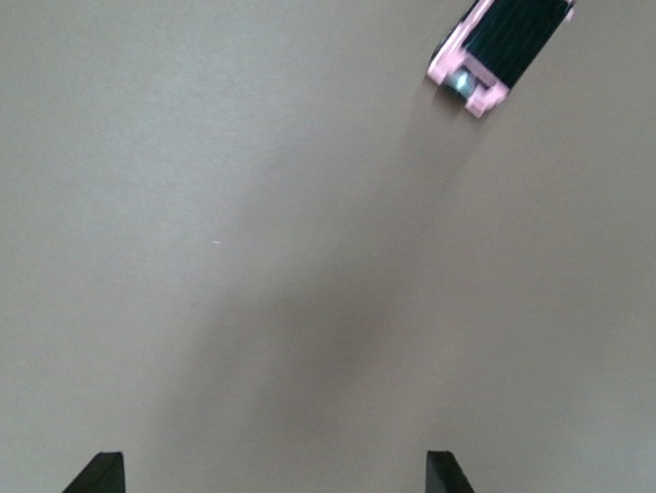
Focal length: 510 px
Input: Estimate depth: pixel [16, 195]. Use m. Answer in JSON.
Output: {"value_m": 0.326}
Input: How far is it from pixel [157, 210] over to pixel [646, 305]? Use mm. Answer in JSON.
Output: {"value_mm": 377}
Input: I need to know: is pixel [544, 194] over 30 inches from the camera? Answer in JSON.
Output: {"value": false}
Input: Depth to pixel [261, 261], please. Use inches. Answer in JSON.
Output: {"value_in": 14.0}
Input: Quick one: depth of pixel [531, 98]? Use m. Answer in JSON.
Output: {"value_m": 0.377}
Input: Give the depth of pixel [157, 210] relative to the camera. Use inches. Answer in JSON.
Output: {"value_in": 13.4}
